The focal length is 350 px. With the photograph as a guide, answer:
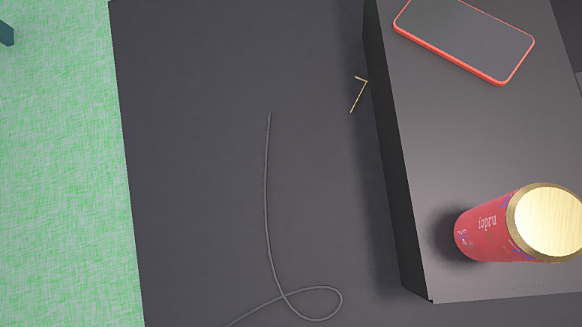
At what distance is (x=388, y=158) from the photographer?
0.50 meters

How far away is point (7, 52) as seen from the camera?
163.8 centimetres

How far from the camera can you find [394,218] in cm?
51.1

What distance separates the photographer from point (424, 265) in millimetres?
348

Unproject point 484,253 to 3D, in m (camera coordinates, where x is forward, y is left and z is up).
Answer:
(0.286, -0.164, -0.076)

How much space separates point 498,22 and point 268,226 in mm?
431

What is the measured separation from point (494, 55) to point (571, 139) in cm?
12.0

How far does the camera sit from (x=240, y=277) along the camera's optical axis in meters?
0.57

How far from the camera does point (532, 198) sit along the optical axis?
0.737ft

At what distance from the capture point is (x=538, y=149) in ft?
1.18

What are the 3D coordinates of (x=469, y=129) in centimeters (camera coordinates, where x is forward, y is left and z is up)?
(37.6, -19.8, 3.7)

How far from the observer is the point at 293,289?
1.817 feet

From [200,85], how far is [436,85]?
450mm

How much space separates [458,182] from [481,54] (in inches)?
5.94

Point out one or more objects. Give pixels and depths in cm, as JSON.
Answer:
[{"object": "can", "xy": [526, 226], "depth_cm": 22.1}, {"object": "phone", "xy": [463, 34], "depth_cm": 39.8}]

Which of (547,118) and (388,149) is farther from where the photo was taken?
(388,149)
